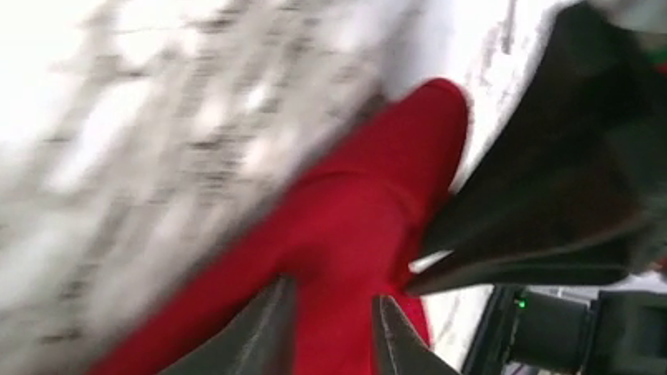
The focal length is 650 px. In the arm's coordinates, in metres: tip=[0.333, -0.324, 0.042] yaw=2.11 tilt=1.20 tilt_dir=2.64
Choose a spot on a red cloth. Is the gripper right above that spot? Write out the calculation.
Red cloth: pixel (342, 234)
Going straight down, the gripper lands at: (246, 290)
Offset right in the picture ≈ 0.036 m
Offset up in the picture ≈ 0.003 m
Picture right, in the arm's axes = (cos(yaw), sin(yaw)) = (cos(2.11), sin(2.11)) = (-0.513, 0.858)
Picture up, in the arm's axes = (-sin(yaw), cos(yaw)) = (-0.858, -0.513)
Move = offset right × picture right + offset up × picture up = 0.036 × (-0.513, 0.858) + 0.003 × (-0.858, -0.513) = (-0.021, 0.029) m
Goal = tip + move = (0.333, -0.324) + (-0.021, 0.029) = (0.312, -0.295) m
Length of the move = √((-0.021)² + 0.029²) = 0.036 m
Lined up (within 0.02 m)? 0.036 ≥ 0.02, so no
